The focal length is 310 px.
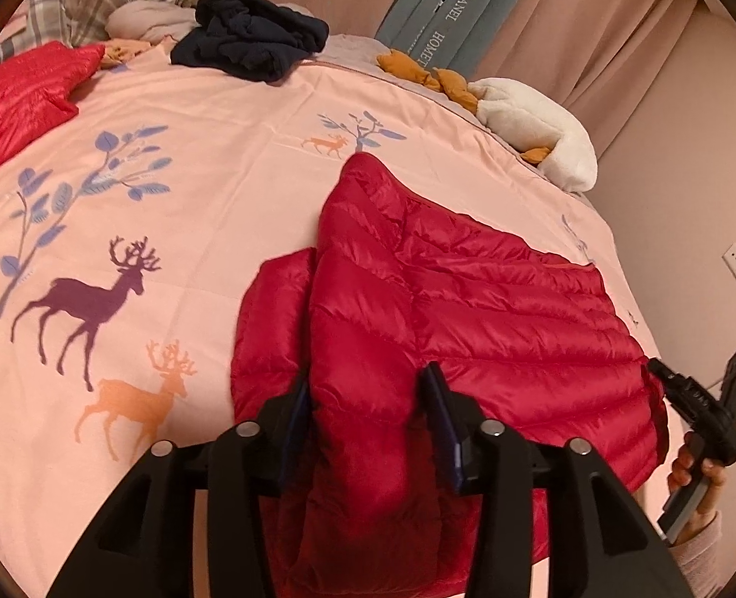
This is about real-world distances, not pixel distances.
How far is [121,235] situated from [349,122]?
412 mm

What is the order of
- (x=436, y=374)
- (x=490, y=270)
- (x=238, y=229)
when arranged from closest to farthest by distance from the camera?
(x=436, y=374), (x=490, y=270), (x=238, y=229)

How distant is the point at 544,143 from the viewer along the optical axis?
0.68 meters

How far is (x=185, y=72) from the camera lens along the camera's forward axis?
0.36m

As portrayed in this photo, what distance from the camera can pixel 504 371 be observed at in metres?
0.14

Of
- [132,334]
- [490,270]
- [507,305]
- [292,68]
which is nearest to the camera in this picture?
[132,334]

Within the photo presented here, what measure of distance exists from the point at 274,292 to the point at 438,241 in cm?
12.4

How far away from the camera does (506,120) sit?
68.4 cm

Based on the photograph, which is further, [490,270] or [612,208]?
[612,208]

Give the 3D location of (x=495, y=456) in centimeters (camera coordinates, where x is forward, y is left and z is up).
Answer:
(6.5, -3.2, -4.0)

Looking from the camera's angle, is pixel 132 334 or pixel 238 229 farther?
pixel 238 229

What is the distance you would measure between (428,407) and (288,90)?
58.7cm

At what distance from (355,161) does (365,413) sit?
18.9cm

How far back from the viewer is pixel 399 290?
158 millimetres

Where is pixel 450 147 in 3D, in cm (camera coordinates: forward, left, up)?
(58.4, -17.8, 32.8)

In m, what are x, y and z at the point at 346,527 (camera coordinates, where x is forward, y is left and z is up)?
(0.083, 0.007, -0.078)

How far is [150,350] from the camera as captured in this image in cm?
13.8

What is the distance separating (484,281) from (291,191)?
198 mm

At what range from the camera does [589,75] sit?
85.1cm

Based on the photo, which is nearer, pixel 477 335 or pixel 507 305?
pixel 477 335

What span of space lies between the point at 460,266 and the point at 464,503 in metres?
0.15

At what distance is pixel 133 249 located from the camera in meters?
0.17

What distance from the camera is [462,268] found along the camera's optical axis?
0.20 meters
